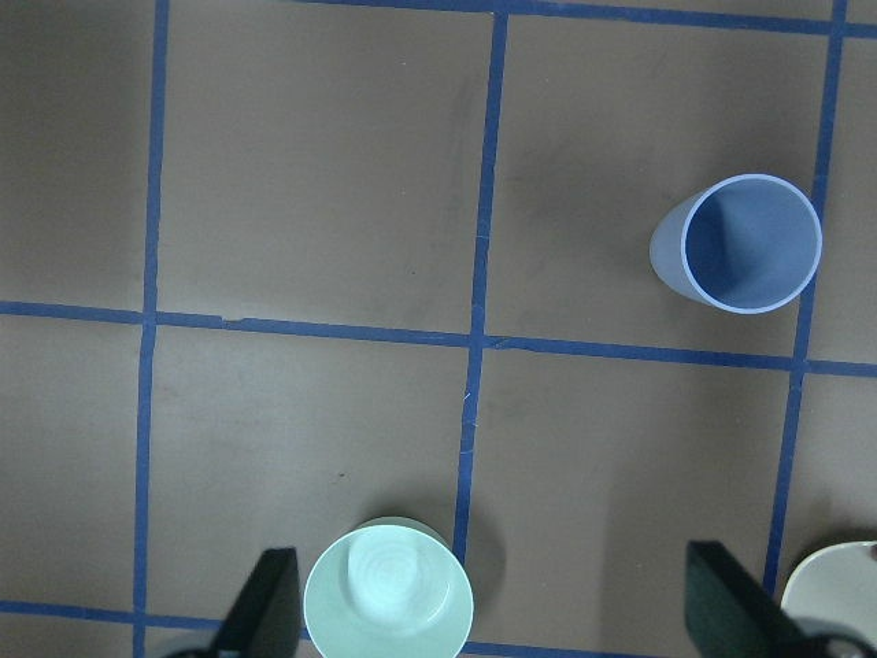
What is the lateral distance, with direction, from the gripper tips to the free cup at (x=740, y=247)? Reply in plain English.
It's 19.2 centimetres to the right.

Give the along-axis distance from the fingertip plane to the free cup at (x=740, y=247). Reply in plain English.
Still 28.7 centimetres.

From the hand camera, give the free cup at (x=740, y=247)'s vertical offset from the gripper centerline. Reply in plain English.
The free cup at (x=740, y=247) is 8.2 centimetres up.

